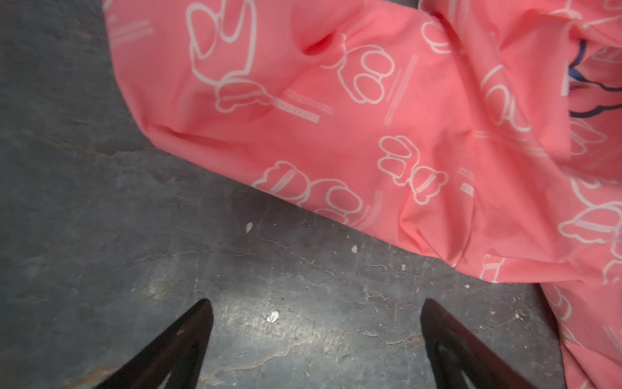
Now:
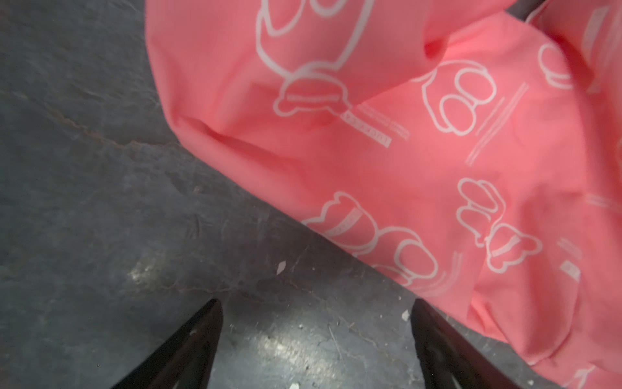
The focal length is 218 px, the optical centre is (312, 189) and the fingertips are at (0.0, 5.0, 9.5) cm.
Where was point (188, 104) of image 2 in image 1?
[153, 115]
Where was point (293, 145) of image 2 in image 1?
[239, 133]
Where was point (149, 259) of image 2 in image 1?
[146, 236]
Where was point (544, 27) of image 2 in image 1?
[428, 7]
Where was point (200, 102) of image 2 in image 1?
[162, 113]
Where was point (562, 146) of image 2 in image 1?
[452, 97]
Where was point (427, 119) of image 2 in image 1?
[345, 96]
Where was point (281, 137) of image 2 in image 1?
[229, 129]
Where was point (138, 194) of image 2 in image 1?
[129, 190]
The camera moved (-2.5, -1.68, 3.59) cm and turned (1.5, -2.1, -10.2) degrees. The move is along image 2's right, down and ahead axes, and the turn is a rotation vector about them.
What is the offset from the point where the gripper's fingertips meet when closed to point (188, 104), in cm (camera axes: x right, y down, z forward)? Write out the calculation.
Same point in image 1: (153, 115)
Lens distortion: small
With the camera's turn undone = (153, 115) rotated by (-1.5, 2.1, 10.2) degrees = (181, 98)
Shift in x = 181 - 188 = -7 px, too small to triangulate
Depth by eye ≈ 7.9 cm
Right of the camera ≈ -4.6 cm
Down from the camera ≈ -2.9 cm
Offset = (right, down, depth) - fingertips = (-4.6, -2.9, 7.9) - (0.0, 5.0, 9.5) = (-4.6, -7.9, -1.6) cm
Would closing now pinch that exact spot? no
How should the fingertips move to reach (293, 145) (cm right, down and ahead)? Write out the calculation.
Same point in image 1: (239, 133)
Lens distortion: small
With the camera's turn undone = (239, 133) rotated by (-1.5, 2.1, 10.2) degrees = (259, 128)
Shift in x = 259 - 293 = -34 px
Pixels from centre = 259 - 312 = -53 px
Depth = (focal length * move right - pixels from centre * move ahead) / shift = (218 * (-2.5) - (-53) * 3.59) / (-34) = (-545 - (-190.27)) / (-34) = -354.73 / (-34) = 10.4 cm
Right of the camera = (x - centre x) * depth / focal length = (293 - 312) * 10.4 / 218 = -0.9 cm
Down from the camera = (y - centre y) * depth / focal length = (145 - 189) * 10.4 / 218 = -2.1 cm
Offset = (right, down, depth) - fingertips = (-0.9, -2.1, 10.4) - (0.0, 5.0, 9.5) = (-0.9, -7.1, 0.9) cm
Would closing now pinch that exact spot? no
